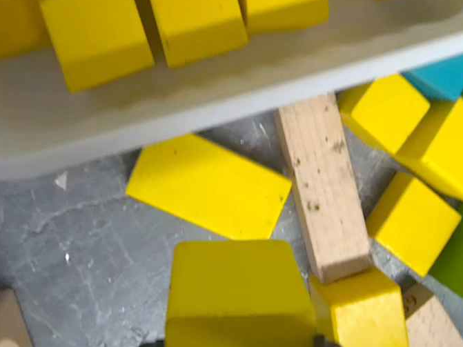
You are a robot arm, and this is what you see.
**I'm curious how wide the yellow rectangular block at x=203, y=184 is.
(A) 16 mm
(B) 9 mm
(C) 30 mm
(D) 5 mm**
C

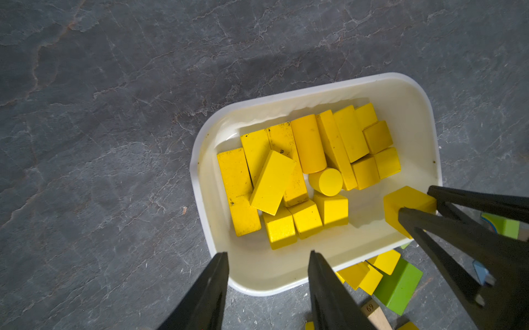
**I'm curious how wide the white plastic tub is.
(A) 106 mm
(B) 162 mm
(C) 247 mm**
B

